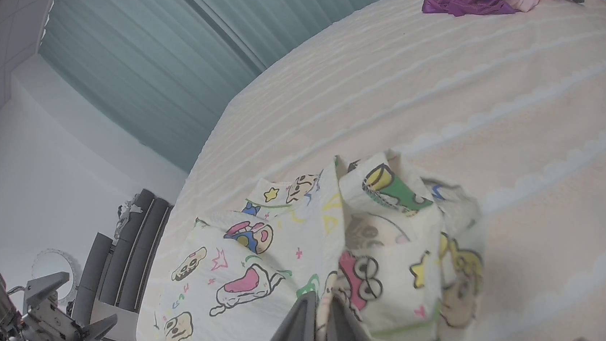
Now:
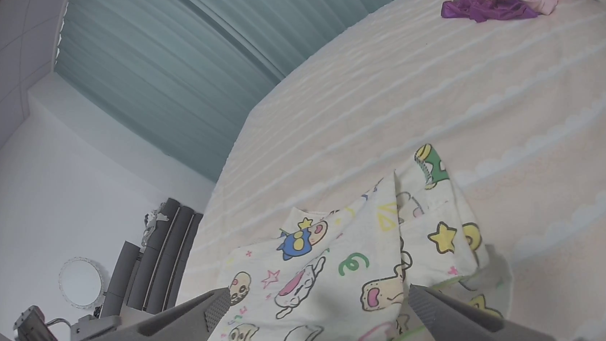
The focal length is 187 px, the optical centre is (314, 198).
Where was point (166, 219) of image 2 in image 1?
[140, 210]
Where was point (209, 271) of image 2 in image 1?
[175, 254]
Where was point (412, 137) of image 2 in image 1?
[381, 109]
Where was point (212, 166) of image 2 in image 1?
[189, 159]
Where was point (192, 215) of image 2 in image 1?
[166, 207]
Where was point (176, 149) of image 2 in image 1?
[154, 139]
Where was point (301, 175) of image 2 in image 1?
[272, 151]
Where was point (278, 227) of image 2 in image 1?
[245, 198]
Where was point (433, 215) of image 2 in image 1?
moved
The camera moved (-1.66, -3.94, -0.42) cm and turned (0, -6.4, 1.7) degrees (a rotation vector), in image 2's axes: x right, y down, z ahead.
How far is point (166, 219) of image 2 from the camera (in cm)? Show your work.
Match in image 1: (140, 210)
Lens distortion: too large to triangulate
Depth ≈ 164.0 cm
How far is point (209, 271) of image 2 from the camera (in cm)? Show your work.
Match in image 1: (175, 254)
Lens distortion: too large to triangulate
Depth ≈ 40.2 cm
